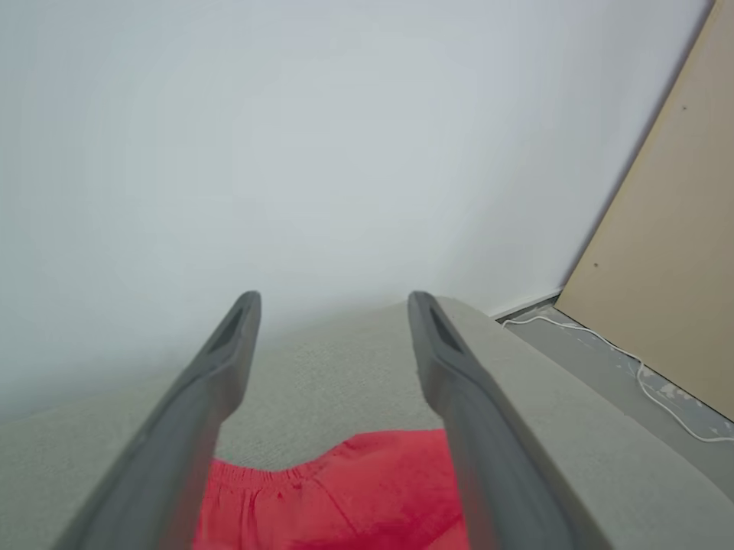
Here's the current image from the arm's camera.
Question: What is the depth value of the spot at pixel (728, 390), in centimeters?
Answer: roughly 115.6 centimeters

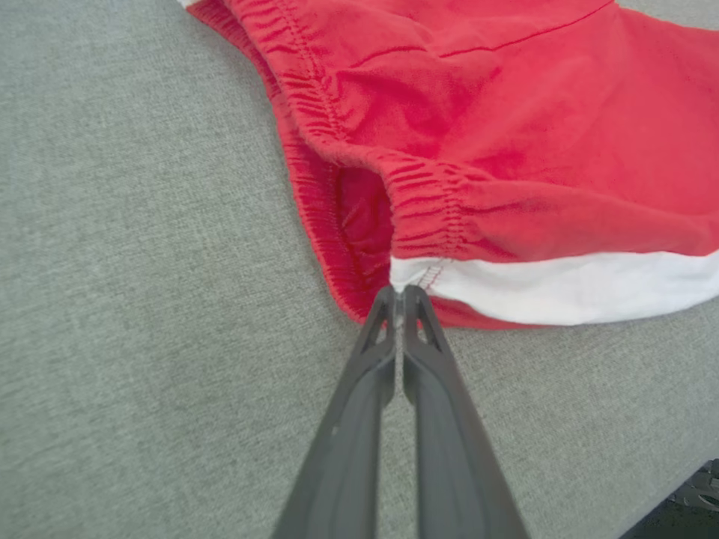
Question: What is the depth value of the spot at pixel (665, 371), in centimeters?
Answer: roughly 15.0 centimeters

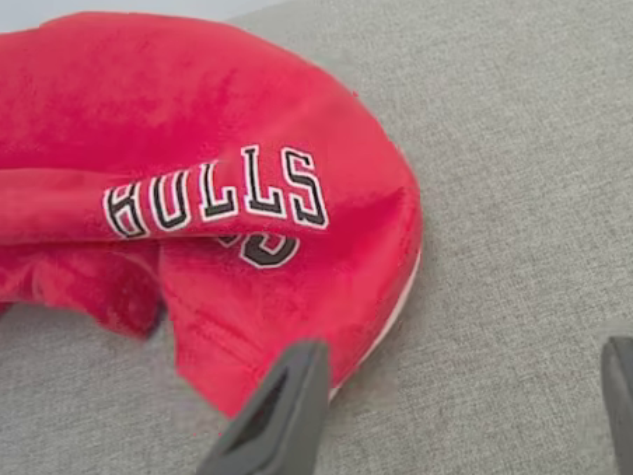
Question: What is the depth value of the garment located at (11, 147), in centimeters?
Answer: roughly 24.1 centimeters

